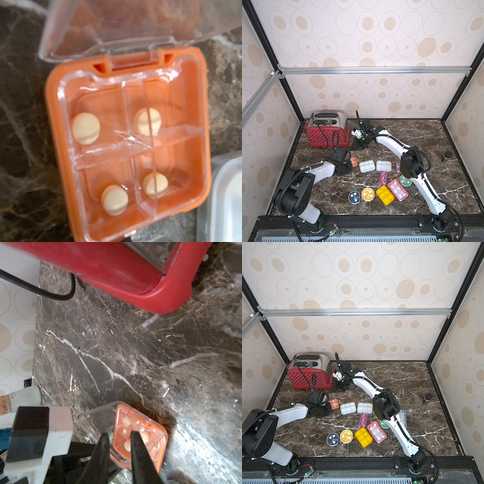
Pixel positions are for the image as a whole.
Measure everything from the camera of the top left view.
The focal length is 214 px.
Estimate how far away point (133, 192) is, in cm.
9.3
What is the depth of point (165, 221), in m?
0.117
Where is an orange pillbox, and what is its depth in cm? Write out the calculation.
Location: (126, 149)
Endpoints: (120, 56), (152, 223)
Size in pixels = sqrt((152 - 120)^2 + (223 - 56)^2) = 170 px
Physical size: about 6.4 cm
Distance from the camera = focal length * physical size / size in pixels = 214 * 6.4 / 170 = 8.1 cm
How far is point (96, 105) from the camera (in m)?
0.082
